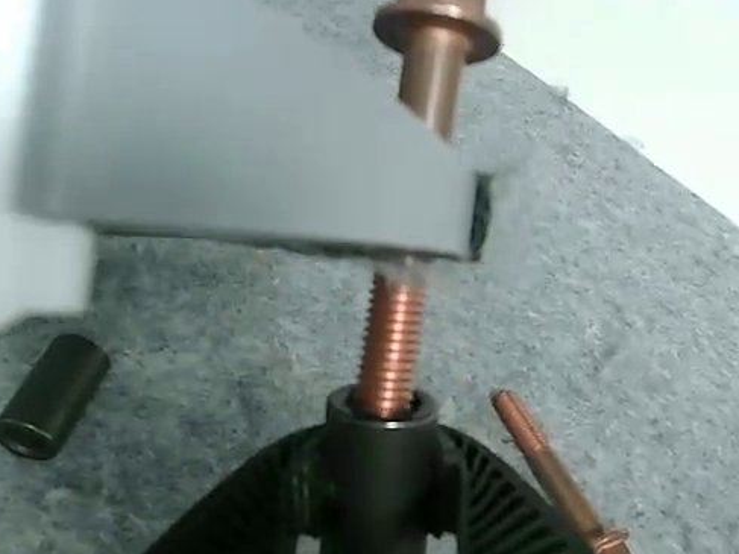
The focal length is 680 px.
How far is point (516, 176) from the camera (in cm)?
38.2
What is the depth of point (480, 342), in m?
0.28
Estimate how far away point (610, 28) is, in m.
0.44
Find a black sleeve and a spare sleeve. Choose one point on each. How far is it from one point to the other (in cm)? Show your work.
Black sleeve: pixel (377, 510), depth ≈ 11.4 cm
Spare sleeve: pixel (52, 393), depth ≈ 19.1 cm
Offset across the image ≈ 9.5 cm
Depth offset = 19.1 - 11.4 = 7.7 cm
Distance = √(offset across the image² + depth offset²) = √(9.5² + 7.7²) = 12.2 cm
